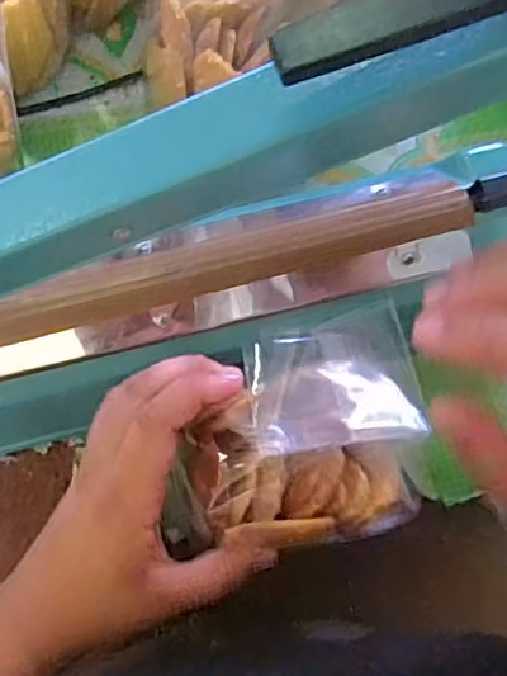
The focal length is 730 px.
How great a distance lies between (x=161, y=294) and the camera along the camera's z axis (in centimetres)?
34.0

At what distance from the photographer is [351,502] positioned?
313 mm

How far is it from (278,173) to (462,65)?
0.286 feet

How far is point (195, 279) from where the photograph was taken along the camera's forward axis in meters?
0.342

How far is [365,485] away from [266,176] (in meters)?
0.134

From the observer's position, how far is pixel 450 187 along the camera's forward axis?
364mm

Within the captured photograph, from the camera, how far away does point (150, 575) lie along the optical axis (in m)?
0.288

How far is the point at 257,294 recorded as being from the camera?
0.482 metres

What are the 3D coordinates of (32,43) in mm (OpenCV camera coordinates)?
(-126, -167, 403)

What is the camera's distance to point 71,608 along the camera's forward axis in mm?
282

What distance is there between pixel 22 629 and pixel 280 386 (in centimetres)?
14.1

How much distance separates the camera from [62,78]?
456mm

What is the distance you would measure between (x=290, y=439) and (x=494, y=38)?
165mm

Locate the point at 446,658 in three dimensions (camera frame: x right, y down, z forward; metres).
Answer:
(0.059, 0.100, 0.239)

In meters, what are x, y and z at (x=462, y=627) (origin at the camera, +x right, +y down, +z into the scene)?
(0.130, 0.183, 0.485)

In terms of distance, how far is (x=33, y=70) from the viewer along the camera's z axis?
427mm
